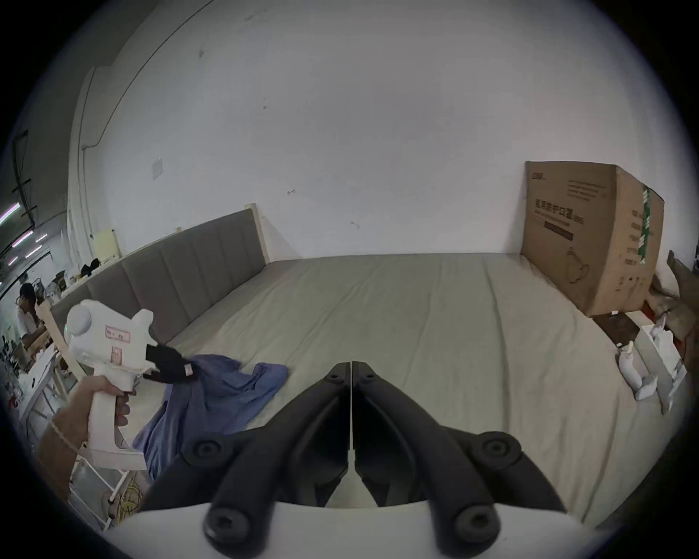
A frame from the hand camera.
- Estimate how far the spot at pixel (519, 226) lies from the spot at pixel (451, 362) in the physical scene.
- 92.6 centimetres
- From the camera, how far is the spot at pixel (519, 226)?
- 83.0 centimetres
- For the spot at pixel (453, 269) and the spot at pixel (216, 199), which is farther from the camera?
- the spot at pixel (216, 199)
